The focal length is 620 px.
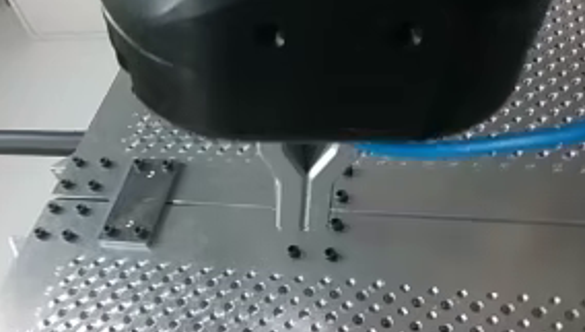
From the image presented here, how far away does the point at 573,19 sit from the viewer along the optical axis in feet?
2.099

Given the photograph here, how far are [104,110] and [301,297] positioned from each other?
1.092ft

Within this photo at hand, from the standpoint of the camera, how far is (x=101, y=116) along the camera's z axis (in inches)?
26.20

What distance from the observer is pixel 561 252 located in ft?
1.525

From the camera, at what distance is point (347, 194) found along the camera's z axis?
1.753ft

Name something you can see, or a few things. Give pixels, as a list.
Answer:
- cable (532, 139)

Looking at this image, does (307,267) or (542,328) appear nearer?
(542,328)

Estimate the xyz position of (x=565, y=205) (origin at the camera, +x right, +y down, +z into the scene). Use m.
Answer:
(0.208, 0.030, 0.492)

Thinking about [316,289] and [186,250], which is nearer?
[316,289]

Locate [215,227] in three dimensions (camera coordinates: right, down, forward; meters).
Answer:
(-0.067, 0.053, 0.534)

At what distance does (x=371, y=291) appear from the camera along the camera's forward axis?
0.466m

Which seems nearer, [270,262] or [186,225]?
[270,262]

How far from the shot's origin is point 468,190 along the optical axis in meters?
0.517

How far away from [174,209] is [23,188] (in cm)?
129.2

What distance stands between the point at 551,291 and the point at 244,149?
0.289 m

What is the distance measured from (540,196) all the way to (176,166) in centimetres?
31.7

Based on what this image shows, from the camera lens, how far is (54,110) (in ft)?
6.028

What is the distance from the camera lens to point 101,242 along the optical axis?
1.771 feet
